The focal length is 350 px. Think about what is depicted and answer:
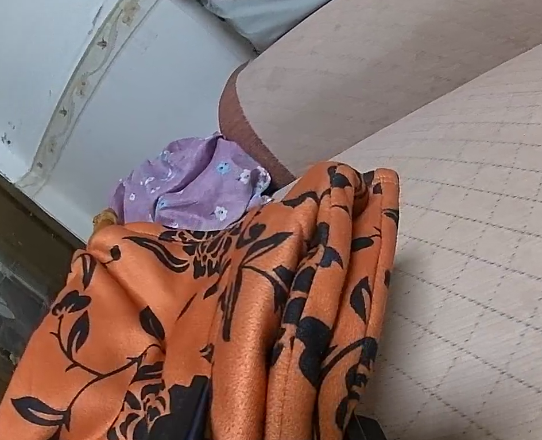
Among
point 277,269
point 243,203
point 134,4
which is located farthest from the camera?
point 134,4

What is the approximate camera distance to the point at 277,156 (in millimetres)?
624

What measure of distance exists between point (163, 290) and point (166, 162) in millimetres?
589

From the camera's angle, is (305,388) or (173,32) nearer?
(305,388)

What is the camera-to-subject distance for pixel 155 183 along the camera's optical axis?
28.04 inches

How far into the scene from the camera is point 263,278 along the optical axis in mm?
116

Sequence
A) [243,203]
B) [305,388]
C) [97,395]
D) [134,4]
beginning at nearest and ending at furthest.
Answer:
[305,388] → [97,395] → [243,203] → [134,4]

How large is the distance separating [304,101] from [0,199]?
1191 millimetres

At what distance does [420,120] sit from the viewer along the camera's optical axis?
0.448 meters

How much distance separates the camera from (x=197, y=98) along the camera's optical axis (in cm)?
90.3

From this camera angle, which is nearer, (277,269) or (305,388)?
(305,388)

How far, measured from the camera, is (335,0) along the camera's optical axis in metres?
0.543

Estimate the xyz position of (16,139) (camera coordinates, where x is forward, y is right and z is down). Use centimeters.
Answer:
(110.0, -97.3, -37.3)

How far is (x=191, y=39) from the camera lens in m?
0.804

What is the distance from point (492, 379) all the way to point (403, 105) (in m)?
0.449

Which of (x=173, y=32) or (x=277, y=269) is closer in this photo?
(x=277, y=269)

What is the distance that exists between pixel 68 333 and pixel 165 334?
2.34 inches

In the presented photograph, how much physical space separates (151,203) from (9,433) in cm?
55.9

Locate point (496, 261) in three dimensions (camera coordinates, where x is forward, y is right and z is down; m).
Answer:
(0.207, 0.156, 0.021)

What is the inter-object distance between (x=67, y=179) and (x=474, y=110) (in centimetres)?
129.1

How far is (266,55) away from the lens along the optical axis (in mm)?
627

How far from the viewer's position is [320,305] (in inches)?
4.21

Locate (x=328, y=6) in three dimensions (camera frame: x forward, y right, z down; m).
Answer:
(0.554, 0.103, -0.397)
